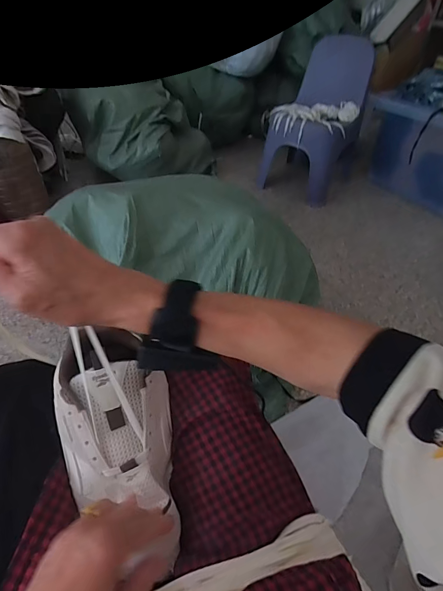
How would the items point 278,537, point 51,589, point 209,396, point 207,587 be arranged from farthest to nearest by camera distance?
point 209,396
point 278,537
point 207,587
point 51,589

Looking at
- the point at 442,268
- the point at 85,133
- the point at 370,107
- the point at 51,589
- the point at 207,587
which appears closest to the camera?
the point at 51,589

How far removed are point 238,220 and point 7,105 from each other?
870 mm

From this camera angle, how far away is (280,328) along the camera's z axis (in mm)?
251

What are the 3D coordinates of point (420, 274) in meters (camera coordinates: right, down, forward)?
(0.733, -0.077, 1.293)

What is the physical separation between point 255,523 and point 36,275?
29.6cm

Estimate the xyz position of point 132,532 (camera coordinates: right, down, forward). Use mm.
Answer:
(-67, 180, 266)

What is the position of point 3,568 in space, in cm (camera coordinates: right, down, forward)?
(-17.9, 22.5, 28.9)

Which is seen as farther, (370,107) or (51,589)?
(370,107)

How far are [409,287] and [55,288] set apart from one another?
1.207 metres

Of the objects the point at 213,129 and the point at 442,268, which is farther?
the point at 213,129

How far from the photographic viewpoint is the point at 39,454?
1.134 ft

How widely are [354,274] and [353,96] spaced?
0.787 meters

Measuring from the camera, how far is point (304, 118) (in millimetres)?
1417

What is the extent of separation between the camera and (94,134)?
1.366 metres

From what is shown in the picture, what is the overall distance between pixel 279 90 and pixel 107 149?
1.093m

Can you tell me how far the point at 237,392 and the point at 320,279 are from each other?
0.898 meters

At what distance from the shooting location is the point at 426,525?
195mm

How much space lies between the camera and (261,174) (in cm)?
164.1

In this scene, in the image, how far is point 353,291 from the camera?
1.168 m

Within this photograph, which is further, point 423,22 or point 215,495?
point 423,22

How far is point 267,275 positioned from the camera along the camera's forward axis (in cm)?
83.7

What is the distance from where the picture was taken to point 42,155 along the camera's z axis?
4.329 feet
